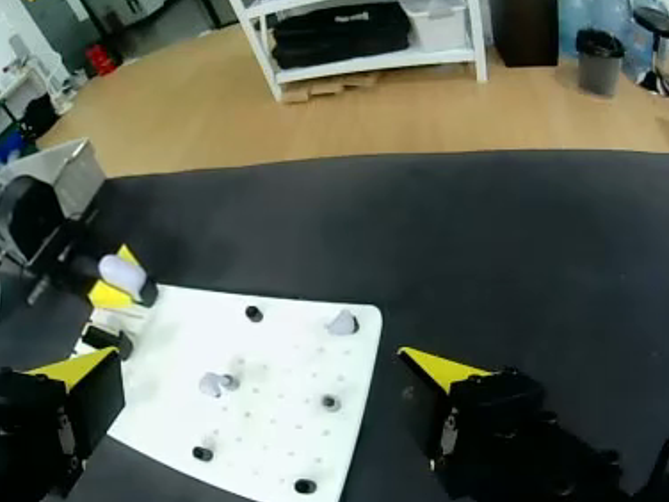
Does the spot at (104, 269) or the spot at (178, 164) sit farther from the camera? Of the spot at (104, 269) and the spot at (178, 164), the more distant from the viewpoint is the spot at (178, 164).
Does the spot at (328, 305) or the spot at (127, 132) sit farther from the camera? Of the spot at (328, 305) and the spot at (127, 132), the more distant from the viewpoint is the spot at (127, 132).
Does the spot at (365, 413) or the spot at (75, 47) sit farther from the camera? Of the spot at (365, 413) and the spot at (75, 47), the more distant from the viewpoint is the spot at (75, 47).
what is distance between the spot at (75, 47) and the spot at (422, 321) Taking depth into account, the spot at (75, 47) and the spot at (422, 321) are 204.0 inches apart.
